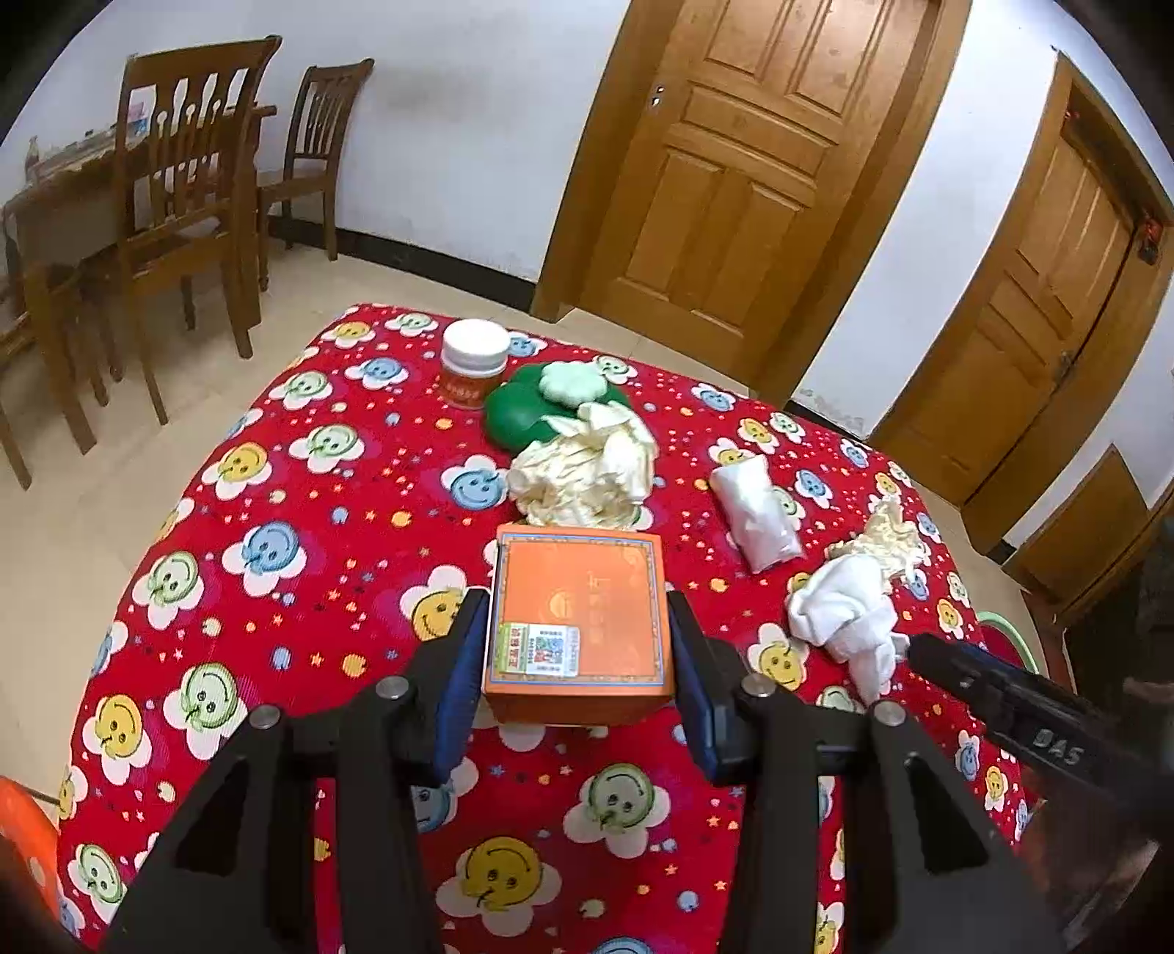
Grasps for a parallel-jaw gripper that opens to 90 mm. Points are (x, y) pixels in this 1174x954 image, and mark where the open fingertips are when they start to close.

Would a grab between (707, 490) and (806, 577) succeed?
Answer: No

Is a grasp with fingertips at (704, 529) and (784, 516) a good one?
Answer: Yes

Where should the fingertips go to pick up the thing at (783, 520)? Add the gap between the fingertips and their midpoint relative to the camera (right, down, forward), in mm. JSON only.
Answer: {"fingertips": [[698, 516], [809, 548]], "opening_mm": 79, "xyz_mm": [101, 28, 246]}

